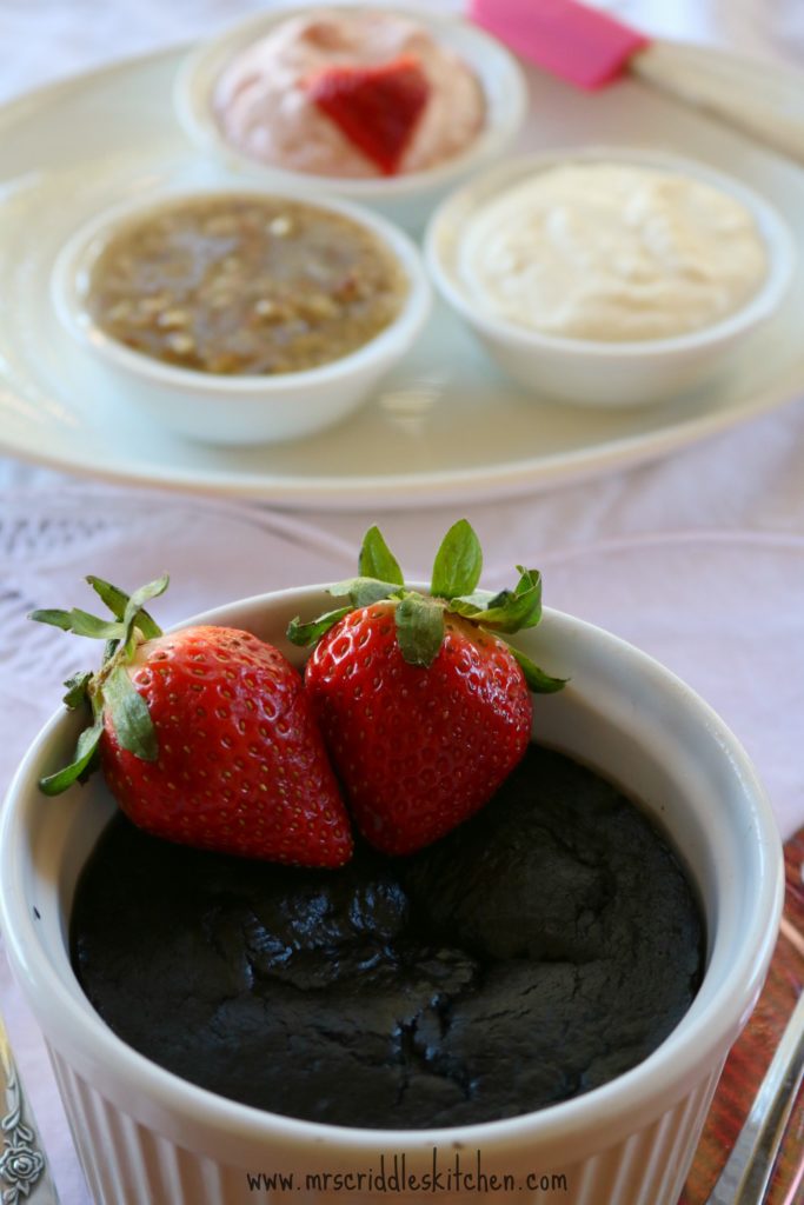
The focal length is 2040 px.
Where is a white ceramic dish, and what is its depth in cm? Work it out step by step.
Pixel: (234, 394)
Opposite edges: (64, 325), (400, 358)
Apparent size = sqrt((400 - 64)^2 + (358 - 325)^2) = 338 px
Physical size ≈ 6.5 cm
Depth = focal length * physical size / apparent size = 2040 * 6.5 / 338 = 39.2 cm
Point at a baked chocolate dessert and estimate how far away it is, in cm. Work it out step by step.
Pixel: (404, 958)
Opposite edges: (81, 983), (698, 939)
Apparent size = sqrt((698 - 81)^2 + (983 - 939)^2) = 619 px
Physical size ≈ 8.0 cm
Depth = focal length * physical size / apparent size = 2040 * 8.0 / 619 = 26.4 cm
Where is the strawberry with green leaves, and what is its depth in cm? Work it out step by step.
Pixel: (423, 688)
Opposite edges: (404, 852), (454, 524)
Apparent size = sqrt((454 - 404)^2 + (852 - 524)^2) = 332 px
Physical size ≈ 4.3 cm
Depth = focal length * physical size / apparent size = 2040 * 4.3 / 332 = 26.4 cm
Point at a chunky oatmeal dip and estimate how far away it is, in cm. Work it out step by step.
Pixel: (245, 286)
Opposite edges: (86, 286), (406, 286)
Apparent size = 406 - 86 = 320 px
Physical size ≈ 6.6 cm
Depth = focal length * physical size / apparent size = 2040 * 6.6 / 320 = 42.1 cm
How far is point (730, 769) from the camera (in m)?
0.266
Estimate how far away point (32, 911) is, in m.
0.256
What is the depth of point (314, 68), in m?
0.471
